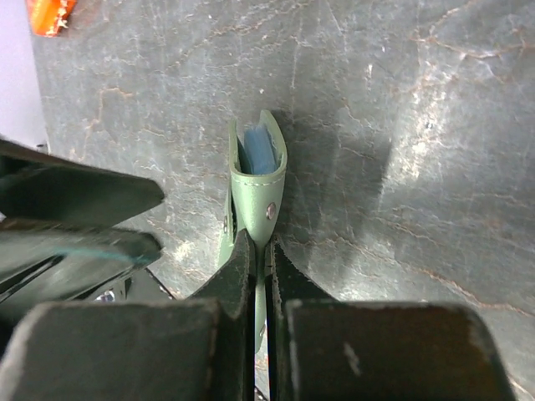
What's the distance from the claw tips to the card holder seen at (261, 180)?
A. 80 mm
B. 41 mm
B
